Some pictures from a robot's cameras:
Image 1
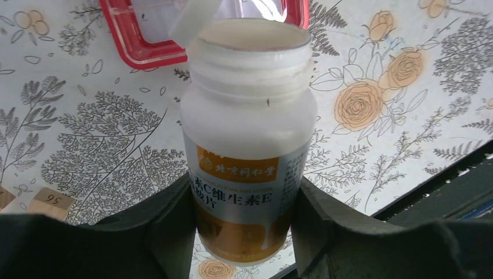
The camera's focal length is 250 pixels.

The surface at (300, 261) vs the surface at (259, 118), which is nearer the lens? the surface at (259, 118)
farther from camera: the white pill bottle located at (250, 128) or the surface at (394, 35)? the surface at (394, 35)
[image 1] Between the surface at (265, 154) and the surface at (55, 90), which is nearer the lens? the surface at (265, 154)
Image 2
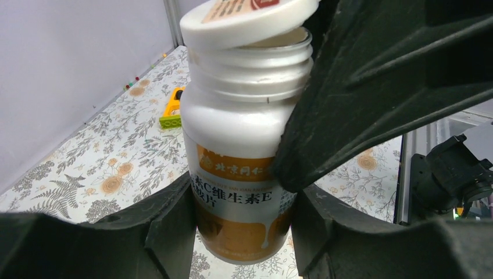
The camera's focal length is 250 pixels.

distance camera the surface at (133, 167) 52.9 cm
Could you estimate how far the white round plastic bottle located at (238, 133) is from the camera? 6.9 cm
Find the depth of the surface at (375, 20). 6.2 cm
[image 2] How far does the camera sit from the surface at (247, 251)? 10.7 cm
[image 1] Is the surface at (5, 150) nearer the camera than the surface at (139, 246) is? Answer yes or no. no
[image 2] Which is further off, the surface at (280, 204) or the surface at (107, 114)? the surface at (107, 114)
